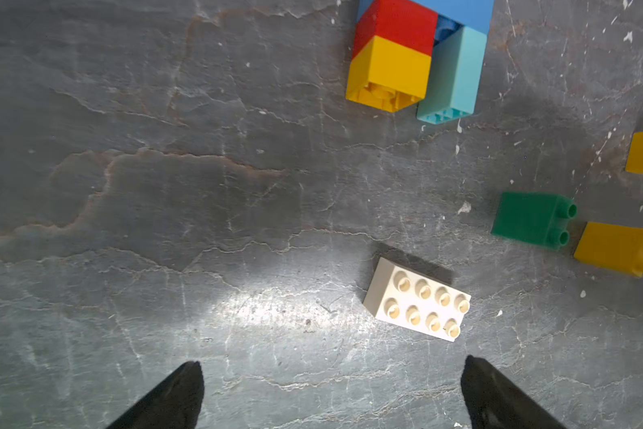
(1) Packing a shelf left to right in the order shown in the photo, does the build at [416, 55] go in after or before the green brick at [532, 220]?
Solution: before
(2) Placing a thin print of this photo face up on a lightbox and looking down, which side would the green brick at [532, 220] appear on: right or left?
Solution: right
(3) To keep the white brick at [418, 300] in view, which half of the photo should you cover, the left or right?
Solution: left
